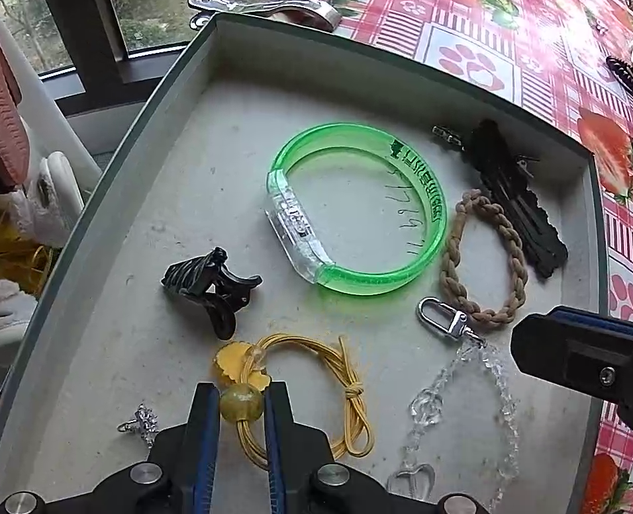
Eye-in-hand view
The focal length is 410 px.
depth reading for the spot at pixel <182, 382>: 138 mm
the spot at pixel <434, 413>-to-spot at pixel <209, 176> depth gap: 24 mm
measured depth of the spot at pixel <485, 27>: 263 mm
the spot at pixel <570, 424> distance from lens: 142 mm
point-to-point distance the spot at pixel <249, 163>–the spot at pixel <182, 382>: 98 mm
lens-to-spot at pixel <414, 310> distance: 162 mm
